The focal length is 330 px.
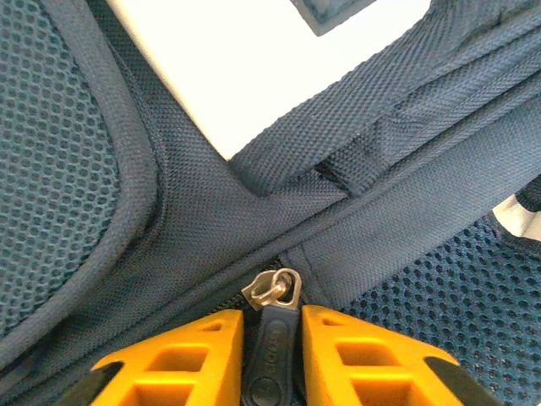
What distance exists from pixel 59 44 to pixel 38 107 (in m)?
0.013

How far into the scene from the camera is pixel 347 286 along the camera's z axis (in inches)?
3.56

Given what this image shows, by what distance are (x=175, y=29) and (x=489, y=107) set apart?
0.267 ft

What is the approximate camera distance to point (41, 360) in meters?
0.086

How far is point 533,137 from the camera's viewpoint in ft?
0.297

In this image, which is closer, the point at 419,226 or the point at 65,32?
the point at 65,32

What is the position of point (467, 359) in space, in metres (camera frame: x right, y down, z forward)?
(0.057, 0.045, 0.093)

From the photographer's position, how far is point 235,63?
0.236 feet

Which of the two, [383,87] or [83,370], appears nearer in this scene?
[383,87]

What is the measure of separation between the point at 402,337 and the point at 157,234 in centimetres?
6.3

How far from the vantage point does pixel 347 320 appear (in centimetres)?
7.9

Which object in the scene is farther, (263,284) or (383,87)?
(263,284)

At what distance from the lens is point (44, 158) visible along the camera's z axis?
6.3 centimetres

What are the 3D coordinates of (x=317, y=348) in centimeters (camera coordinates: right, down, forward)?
(1.0, 3.0, 6.8)

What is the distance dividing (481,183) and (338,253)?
0.145 ft

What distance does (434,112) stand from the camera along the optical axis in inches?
2.93

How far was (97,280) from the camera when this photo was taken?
6.4 cm

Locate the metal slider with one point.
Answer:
(272, 287)
